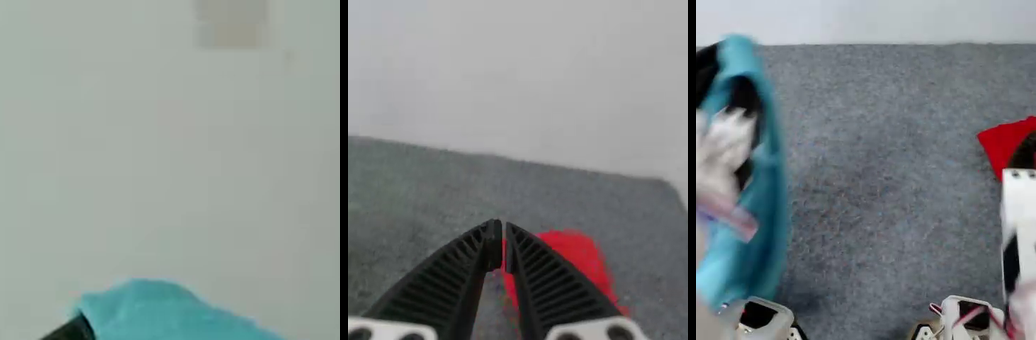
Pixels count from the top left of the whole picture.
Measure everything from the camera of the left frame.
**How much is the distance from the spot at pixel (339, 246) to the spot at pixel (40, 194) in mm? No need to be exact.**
247

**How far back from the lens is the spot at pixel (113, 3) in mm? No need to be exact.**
497

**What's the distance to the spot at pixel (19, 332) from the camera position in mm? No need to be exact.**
528

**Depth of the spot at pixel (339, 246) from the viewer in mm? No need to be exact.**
585

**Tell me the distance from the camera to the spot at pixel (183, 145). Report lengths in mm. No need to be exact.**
528

